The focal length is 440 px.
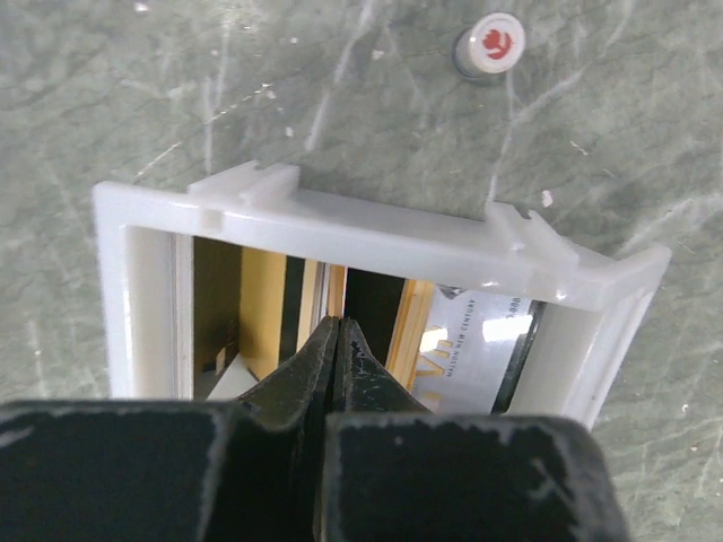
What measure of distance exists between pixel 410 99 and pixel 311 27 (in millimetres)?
47

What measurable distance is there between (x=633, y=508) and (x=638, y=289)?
169mm

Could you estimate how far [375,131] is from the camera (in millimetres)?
181

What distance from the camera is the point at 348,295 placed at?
0.611 feet

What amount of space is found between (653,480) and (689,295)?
0.346 ft

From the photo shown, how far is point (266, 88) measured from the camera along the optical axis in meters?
0.181

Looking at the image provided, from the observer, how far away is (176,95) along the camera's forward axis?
187 millimetres

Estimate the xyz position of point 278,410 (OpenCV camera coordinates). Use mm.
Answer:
(-14, 23, 74)

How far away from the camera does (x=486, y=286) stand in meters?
0.115

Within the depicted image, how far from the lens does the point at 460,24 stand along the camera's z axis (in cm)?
16.3

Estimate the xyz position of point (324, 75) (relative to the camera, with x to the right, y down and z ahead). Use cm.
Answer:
(-1.4, -7.9, 17.6)

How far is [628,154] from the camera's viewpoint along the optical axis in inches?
6.76

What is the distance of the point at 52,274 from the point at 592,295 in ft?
0.819

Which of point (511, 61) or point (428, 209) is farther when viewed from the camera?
point (428, 209)

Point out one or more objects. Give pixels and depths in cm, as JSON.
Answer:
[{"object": "pale card", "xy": [480, 339], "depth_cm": 18.4}, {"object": "round white disc", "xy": [491, 45], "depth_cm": 11.7}, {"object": "white rectangular plastic tray", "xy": [373, 232], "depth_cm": 11.7}]

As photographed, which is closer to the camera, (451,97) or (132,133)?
(451,97)

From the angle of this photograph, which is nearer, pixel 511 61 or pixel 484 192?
pixel 511 61

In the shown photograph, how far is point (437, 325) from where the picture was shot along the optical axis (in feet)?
0.611
